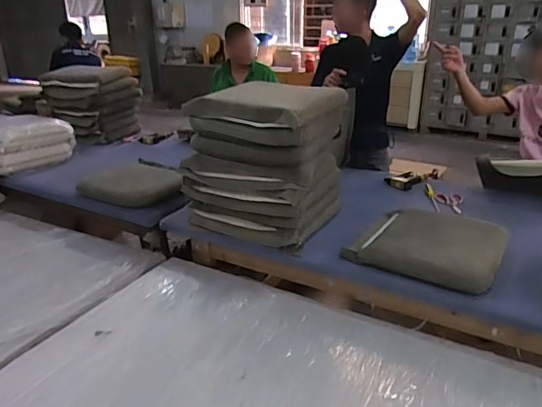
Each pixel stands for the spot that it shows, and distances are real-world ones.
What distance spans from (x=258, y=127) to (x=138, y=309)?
0.697m

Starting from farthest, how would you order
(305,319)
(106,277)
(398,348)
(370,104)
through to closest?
(370,104)
(106,277)
(305,319)
(398,348)

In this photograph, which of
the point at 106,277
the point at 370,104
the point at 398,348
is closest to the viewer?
the point at 398,348

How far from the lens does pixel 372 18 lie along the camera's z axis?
6.731ft

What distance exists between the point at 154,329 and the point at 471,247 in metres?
0.979

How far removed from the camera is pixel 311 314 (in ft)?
4.760

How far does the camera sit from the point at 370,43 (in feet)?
6.799

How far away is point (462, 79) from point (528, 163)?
56.8 cm

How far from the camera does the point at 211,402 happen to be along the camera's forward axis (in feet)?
3.620

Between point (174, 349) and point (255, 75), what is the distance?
1997 millimetres

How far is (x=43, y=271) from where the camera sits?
65.85 inches

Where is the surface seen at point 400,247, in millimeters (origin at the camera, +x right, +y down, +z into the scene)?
(395, 134, 1355)

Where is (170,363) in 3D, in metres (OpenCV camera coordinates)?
(-0.272, 0.435, 1.220)

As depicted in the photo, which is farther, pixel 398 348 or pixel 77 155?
pixel 77 155

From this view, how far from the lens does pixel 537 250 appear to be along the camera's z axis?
1.468 meters

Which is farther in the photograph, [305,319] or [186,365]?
[305,319]

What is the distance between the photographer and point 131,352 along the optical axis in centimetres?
127.3

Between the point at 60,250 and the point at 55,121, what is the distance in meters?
0.945

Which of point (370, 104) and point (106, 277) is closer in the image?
point (106, 277)

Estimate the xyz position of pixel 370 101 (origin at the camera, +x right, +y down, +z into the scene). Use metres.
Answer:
(0.483, -0.496, 2.168)

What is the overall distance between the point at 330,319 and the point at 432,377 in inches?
15.03

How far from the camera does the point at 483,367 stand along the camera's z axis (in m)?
1.186

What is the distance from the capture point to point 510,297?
1261 millimetres
